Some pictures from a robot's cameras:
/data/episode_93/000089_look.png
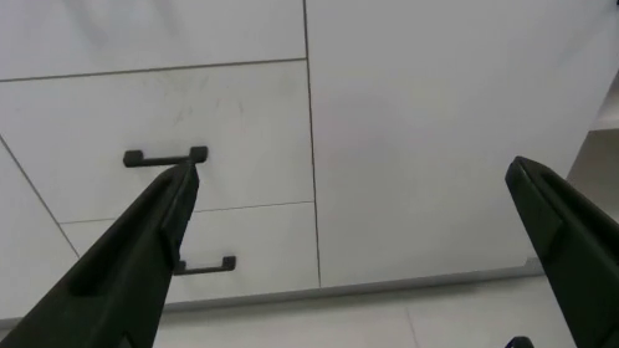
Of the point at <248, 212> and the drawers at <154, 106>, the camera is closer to the drawers at <154, 106>.
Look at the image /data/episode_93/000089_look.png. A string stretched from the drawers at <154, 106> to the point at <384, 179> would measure 319 millimeters.
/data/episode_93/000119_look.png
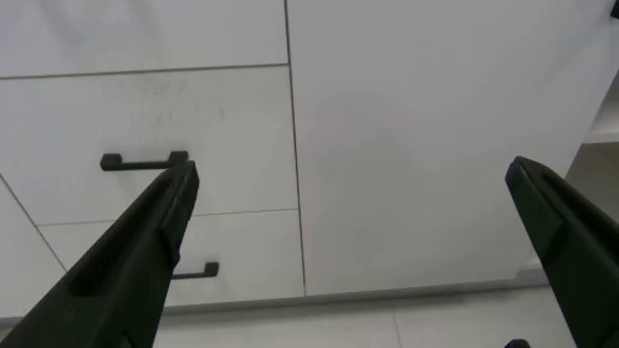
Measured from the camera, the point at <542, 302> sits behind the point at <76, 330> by 726 millimeters.
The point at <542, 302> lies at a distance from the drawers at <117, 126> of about 831 millimeters.
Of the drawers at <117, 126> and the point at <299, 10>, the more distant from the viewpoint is the drawers at <117, 126>.
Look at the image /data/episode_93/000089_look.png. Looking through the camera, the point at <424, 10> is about 446 millimeters away.
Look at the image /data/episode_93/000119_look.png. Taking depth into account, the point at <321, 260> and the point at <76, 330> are 607 millimeters apart.
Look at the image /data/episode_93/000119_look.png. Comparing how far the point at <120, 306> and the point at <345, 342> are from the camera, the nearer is the point at <120, 306>.
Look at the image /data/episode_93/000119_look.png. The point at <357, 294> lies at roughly 798 millimeters from the camera.
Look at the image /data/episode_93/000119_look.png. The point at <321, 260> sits 664 millimeters from the camera.
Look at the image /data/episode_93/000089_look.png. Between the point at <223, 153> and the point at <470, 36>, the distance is 333 millimeters.
